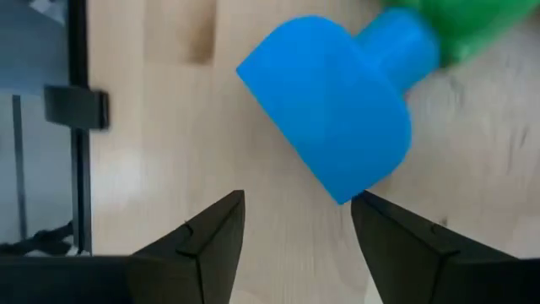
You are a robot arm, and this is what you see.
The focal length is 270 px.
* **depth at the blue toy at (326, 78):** 8.8 cm
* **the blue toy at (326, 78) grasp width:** 5.7 cm
